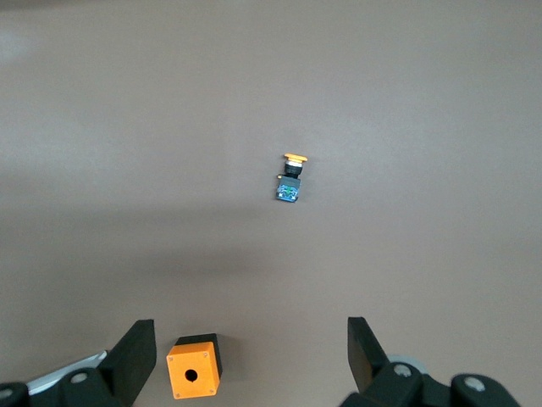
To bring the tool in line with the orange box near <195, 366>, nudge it left.
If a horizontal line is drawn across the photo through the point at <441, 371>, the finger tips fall above it.
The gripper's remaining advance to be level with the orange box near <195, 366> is 13.7 in.
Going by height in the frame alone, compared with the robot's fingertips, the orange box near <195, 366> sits lower.
